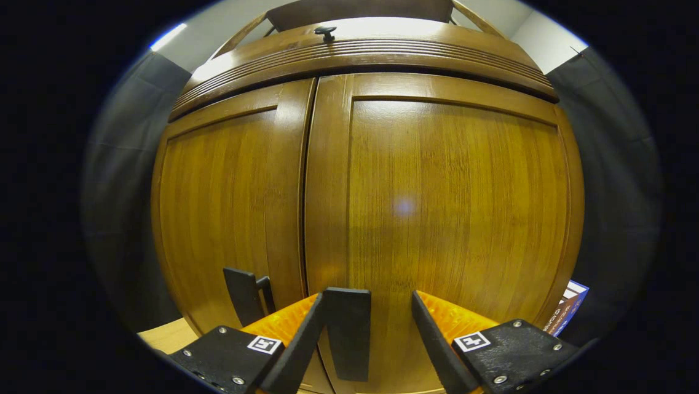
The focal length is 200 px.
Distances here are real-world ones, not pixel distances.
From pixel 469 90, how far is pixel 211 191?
0.28m

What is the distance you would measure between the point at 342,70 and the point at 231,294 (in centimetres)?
26.1

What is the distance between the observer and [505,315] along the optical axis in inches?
4.24

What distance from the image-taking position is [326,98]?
0.15 m

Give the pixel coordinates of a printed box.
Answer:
(568,308)

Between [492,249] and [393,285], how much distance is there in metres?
0.09

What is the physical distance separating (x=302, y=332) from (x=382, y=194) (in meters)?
0.12

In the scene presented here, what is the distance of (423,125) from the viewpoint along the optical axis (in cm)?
13.4

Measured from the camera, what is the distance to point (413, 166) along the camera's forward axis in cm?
13.5

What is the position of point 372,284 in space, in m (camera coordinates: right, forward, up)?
(0.017, 0.138, -0.077)

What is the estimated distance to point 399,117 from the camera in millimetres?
138

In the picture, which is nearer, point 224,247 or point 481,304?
point 481,304

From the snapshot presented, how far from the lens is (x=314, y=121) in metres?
0.15

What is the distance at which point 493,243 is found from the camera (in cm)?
11.9

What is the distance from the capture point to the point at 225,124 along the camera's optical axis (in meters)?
0.17

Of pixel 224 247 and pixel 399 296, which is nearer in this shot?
pixel 399 296

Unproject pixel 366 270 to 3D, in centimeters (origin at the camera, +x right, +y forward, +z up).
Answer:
(1.2, 13.9, -6.3)

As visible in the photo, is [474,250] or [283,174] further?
[283,174]
